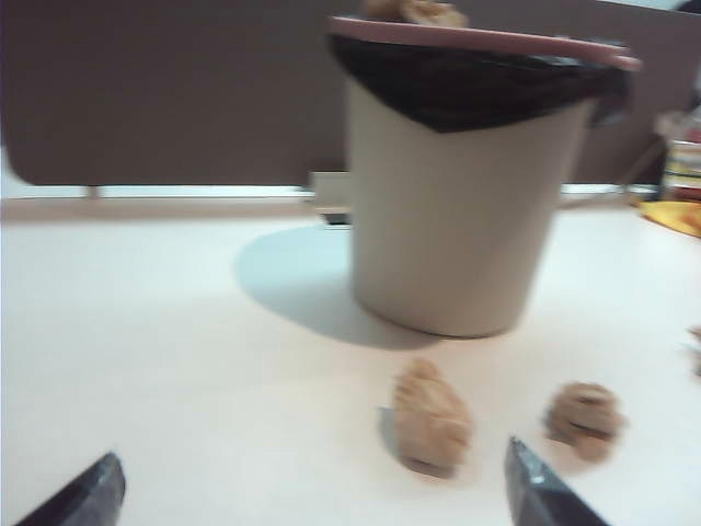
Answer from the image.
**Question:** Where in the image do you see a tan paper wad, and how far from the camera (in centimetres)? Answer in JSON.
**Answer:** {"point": [431, 418], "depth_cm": 31.8}

